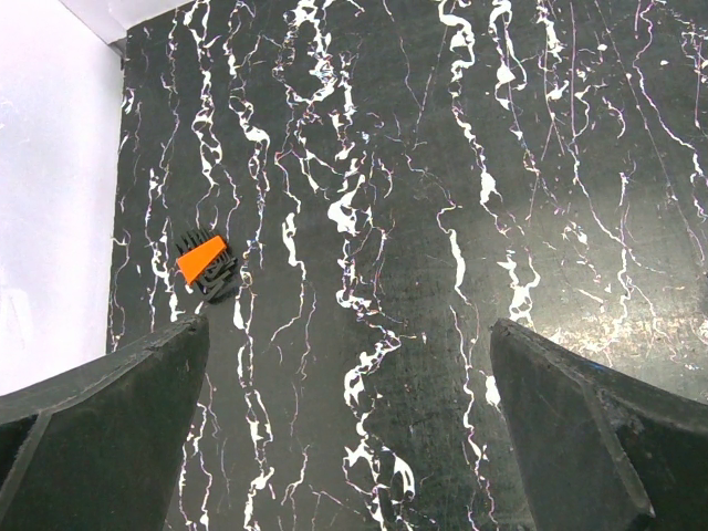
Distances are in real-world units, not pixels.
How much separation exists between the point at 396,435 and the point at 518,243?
17.2cm

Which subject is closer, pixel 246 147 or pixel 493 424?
pixel 493 424

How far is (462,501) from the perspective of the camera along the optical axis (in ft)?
1.06

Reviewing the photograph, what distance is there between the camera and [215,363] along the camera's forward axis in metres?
0.42

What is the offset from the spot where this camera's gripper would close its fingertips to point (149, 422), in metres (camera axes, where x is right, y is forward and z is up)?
(-0.044, -0.042, -0.016)

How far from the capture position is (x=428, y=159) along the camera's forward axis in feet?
1.37

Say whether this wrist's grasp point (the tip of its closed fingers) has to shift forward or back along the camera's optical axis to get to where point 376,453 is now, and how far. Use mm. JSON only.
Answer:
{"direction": "forward", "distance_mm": 204}

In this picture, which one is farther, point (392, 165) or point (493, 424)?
point (392, 165)

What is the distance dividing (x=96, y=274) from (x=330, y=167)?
10.54 inches

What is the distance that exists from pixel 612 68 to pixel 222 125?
37.1 cm

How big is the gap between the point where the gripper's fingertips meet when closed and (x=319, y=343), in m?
0.25

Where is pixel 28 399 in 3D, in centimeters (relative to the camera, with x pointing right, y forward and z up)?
(-5.6, 8.1, -2.3)

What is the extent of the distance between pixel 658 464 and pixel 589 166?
1.148ft

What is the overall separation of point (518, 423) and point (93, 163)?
1.843ft

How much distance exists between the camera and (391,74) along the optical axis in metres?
0.46

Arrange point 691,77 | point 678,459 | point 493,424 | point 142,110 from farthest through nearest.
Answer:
point 142,110 > point 691,77 > point 493,424 > point 678,459

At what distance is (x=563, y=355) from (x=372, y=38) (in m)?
0.45

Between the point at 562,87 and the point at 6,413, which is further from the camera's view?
the point at 562,87

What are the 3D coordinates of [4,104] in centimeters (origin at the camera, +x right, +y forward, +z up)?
(-34.2, 46.5, 15.8)

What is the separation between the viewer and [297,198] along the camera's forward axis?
44.8cm

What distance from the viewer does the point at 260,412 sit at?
15.45 inches

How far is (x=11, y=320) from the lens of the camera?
0.42 meters

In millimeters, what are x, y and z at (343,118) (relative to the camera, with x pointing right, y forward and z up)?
(-10, 460, 141)

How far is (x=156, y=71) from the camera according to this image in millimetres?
571

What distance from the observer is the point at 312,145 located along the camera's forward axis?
1.517 ft

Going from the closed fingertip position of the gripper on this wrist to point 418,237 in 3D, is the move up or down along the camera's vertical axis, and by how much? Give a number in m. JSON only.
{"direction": "up", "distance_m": 0.043}

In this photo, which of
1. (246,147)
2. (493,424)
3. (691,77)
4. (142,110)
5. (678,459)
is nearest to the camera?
(678,459)
